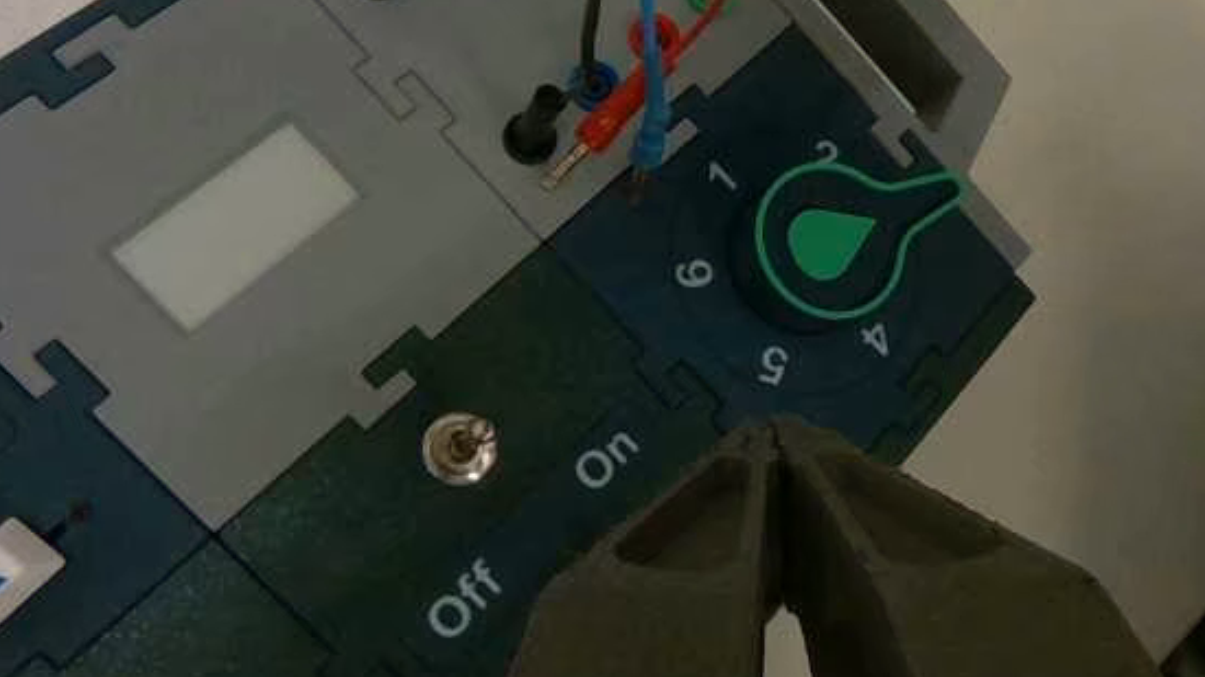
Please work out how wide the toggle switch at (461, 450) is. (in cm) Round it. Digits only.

2

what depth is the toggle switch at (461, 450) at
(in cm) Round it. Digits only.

22

